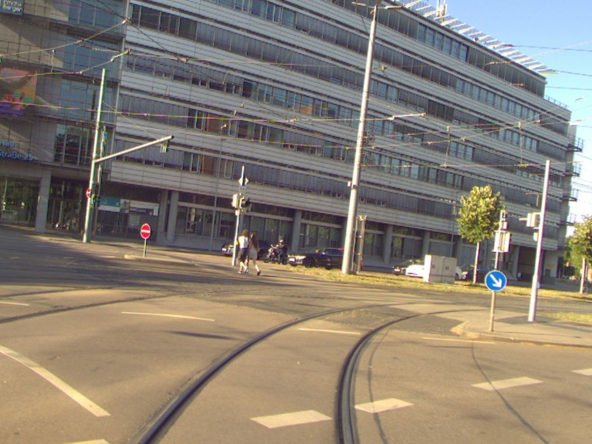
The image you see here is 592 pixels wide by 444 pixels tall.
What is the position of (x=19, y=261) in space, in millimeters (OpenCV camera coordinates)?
(-8315, 1150, 17099)

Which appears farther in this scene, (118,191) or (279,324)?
(118,191)

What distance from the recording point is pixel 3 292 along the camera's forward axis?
415 inches

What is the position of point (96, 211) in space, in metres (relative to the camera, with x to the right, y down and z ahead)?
(-15.23, -0.75, 44.06)

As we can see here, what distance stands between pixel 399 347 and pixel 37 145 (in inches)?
1500

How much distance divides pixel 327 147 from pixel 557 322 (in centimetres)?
3782

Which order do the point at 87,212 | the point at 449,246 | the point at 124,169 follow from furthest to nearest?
the point at 449,246
the point at 124,169
the point at 87,212

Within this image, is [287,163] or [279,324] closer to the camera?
[279,324]

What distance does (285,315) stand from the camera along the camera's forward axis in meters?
12.1

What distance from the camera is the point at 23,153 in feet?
133

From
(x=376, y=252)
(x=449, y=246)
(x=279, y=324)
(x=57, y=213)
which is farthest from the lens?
(x=449, y=246)

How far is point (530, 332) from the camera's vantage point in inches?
536

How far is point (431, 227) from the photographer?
6385 cm

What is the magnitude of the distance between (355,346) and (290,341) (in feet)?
3.69

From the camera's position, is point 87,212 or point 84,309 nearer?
point 84,309

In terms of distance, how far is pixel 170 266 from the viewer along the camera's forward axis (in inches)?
917

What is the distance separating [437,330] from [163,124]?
35.2 m

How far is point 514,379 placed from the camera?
823cm

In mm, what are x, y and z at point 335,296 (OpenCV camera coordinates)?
(1182, 2214, 18641)

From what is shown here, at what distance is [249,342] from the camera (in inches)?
341

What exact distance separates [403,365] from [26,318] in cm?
541

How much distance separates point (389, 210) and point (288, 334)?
50577mm

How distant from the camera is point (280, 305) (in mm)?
13963
